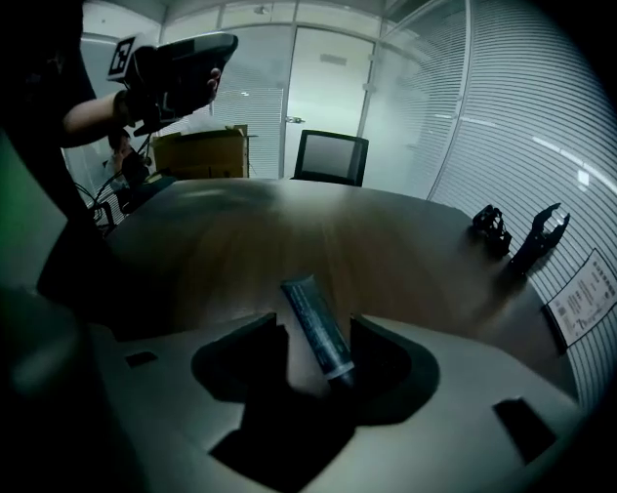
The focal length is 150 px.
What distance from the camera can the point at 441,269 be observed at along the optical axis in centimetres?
19.8

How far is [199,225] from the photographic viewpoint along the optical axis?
0.711 feet

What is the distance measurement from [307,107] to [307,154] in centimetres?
108.5

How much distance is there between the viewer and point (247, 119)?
1.319 metres

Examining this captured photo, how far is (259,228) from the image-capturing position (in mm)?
226

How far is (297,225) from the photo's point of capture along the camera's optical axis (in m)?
0.245

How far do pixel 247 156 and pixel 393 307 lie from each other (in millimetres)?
2028

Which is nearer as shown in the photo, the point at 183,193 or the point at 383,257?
the point at 383,257

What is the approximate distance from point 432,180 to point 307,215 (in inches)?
34.76

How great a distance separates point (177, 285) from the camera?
0.133 m

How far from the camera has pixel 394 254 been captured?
0.216 metres

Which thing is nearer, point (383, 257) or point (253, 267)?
point (253, 267)

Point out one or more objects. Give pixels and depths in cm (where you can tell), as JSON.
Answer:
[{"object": "dark tube", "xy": [309, 308]}, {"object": "wooden table", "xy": [239, 240], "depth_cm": 20.0}, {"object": "cardboard box", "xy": [200, 151], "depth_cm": 129.5}]

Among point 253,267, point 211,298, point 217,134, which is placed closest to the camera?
point 211,298

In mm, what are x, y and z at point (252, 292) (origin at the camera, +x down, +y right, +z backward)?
(48, -59, -146)

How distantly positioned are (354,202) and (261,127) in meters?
1.812

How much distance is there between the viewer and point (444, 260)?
0.218m

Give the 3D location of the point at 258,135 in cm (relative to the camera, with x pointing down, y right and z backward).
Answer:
(-133.8, -60.8, -146.4)
